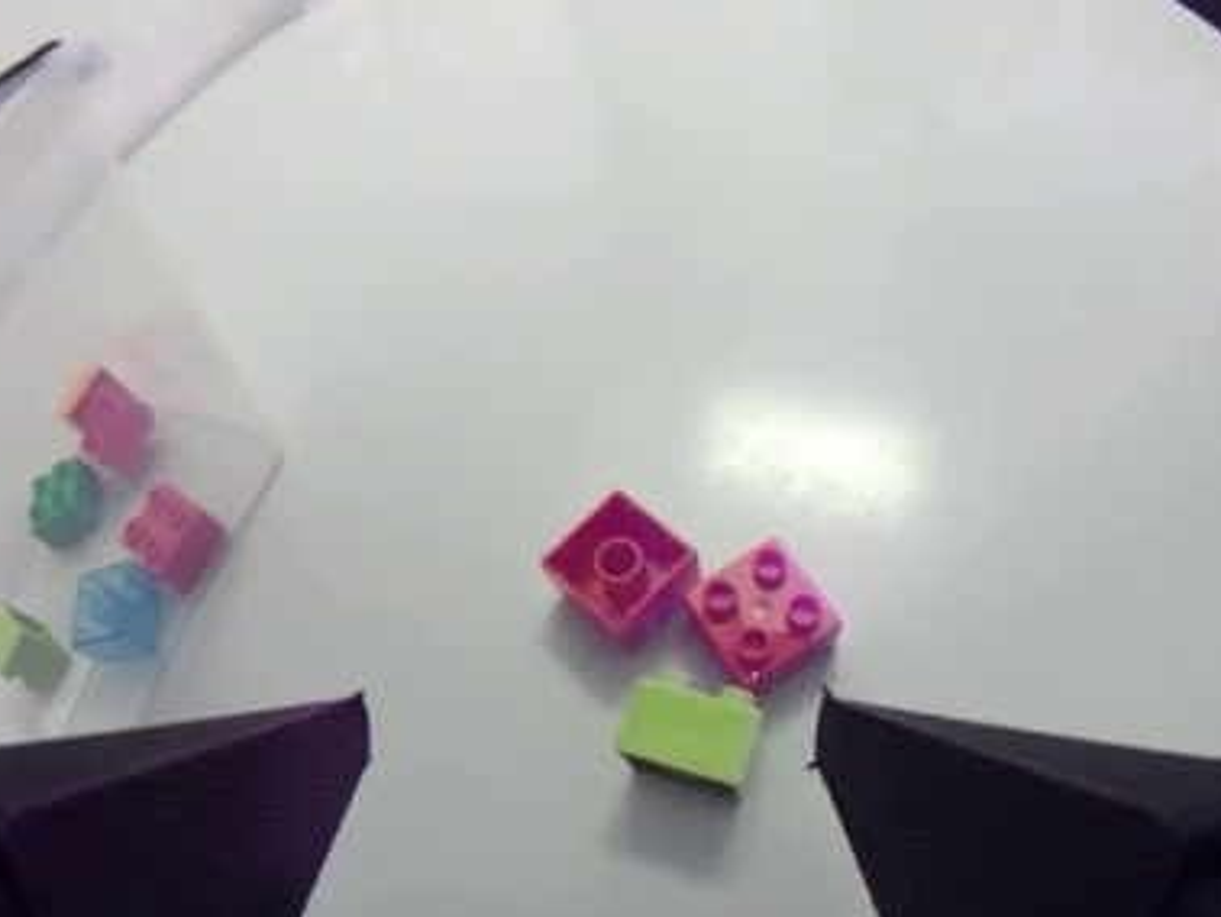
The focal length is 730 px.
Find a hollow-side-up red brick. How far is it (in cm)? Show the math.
Position in the image: (618, 566)
Edge pixels: (578, 524), (669, 615)
Size in pixels = √((669 − 578)² + (615 − 524)²) = 129 px
Real size ≈ 3.7 cm
Depth = focal length × real size ÷ size in pixels = 730 × 3.7 ÷ 129 = 20.9 cm
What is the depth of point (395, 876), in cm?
19.3
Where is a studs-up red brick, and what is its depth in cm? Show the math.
Position in the image: (760, 611)
Edge pixels: (730, 564), (796, 668)
Size in pixels = √((796 − 730)² + (668 − 564)²) = 123 px
Real size ≈ 3.3 cm
Depth = focal length × real size ÷ size in pixels = 730 × 3.3 ÷ 123 = 19.6 cm
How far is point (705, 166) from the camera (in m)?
0.311
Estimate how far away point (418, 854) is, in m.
0.195
